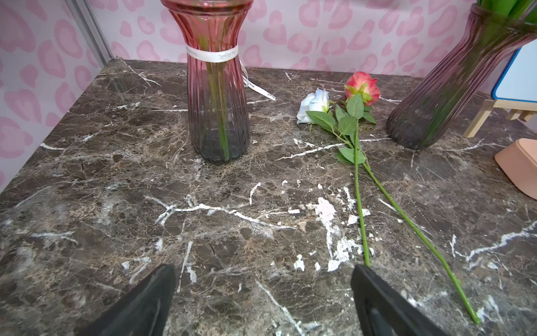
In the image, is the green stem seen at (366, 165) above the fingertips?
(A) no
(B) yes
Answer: (B) yes
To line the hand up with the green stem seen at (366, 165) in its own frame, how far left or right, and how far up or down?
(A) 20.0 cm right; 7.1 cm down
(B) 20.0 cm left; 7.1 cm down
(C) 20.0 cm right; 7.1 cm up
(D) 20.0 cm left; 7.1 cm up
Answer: (A) 20.0 cm right; 7.1 cm down
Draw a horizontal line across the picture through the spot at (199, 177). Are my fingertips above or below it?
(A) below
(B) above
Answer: (A) below
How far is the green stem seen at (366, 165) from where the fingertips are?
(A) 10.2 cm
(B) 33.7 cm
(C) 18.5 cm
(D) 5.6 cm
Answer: (B) 33.7 cm
